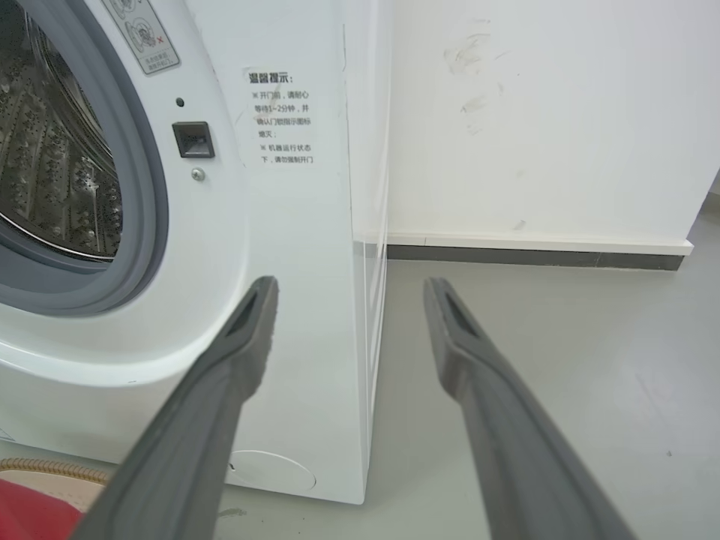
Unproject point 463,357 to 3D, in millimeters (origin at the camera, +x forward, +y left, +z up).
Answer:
(84, -23, -19)

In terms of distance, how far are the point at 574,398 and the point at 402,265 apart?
0.465 metres

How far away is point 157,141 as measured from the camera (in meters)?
0.230

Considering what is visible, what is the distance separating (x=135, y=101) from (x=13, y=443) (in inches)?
26.59

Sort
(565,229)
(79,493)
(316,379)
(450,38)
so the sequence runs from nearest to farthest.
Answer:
(316,379) < (79,493) < (450,38) < (565,229)

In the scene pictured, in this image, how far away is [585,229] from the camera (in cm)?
84.6

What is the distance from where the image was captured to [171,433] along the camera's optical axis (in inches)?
2.50

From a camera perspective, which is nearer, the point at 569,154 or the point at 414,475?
the point at 414,475

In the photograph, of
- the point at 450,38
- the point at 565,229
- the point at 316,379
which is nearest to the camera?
the point at 316,379

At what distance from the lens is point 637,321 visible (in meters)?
0.759

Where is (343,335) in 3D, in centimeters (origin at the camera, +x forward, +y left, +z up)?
(28.5, 1.3, -5.0)

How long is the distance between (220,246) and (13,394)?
1.295ft

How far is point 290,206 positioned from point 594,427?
0.608 m

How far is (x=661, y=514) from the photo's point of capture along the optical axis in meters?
0.473

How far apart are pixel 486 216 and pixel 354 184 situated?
713 mm

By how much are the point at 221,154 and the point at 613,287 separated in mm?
909

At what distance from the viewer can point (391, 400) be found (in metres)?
0.628

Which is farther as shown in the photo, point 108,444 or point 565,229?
point 565,229

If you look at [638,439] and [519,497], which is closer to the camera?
[519,497]

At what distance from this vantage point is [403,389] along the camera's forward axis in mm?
646

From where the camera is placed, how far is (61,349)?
15.03 inches

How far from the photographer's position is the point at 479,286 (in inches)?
34.13

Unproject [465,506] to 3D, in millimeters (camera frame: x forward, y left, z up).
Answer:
(490, -139, -313)
